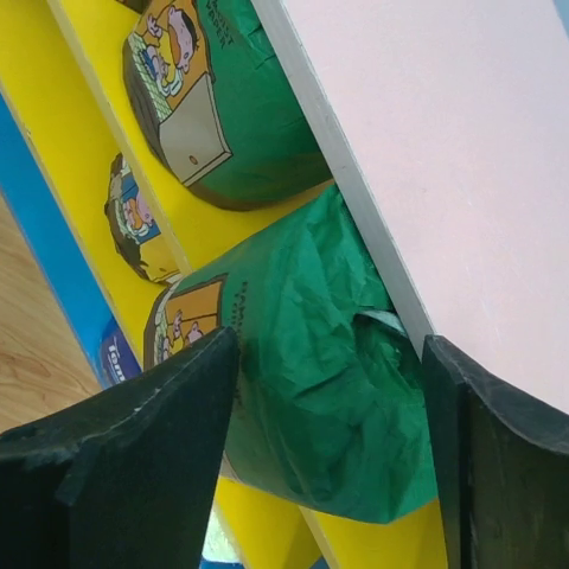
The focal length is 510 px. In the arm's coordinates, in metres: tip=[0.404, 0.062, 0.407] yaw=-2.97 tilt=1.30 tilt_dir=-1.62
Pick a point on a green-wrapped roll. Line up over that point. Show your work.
Green-wrapped roll: at (325, 391)
Going straight down, the gripper lands at: (327, 343)
Gap right in the picture ~ 0.001 m
Gap up in the picture ~ -0.014 m
Picture right, in the arm's axes = (cos(yaw), sin(yaw)) = (cos(-2.97), sin(-2.97)) = (-0.985, -0.171)
Picture up, in the arm's axes = (-sin(yaw), cos(yaw)) = (0.171, -0.985)
Move = gap right * picture right + gap up * picture up = 0.001 * (-0.985, -0.171) + (-0.014) * (0.171, -0.985) = (-0.003, 0.014) m
Goal = tip + move = (0.404, 0.062) + (-0.003, 0.014) = (0.401, 0.076) m
Length of the move = sqrt((-0.003)**2 + 0.014**2) = 0.014 m
Already lined up (within 0.02 m)? 0.014 < 0.02, so yes
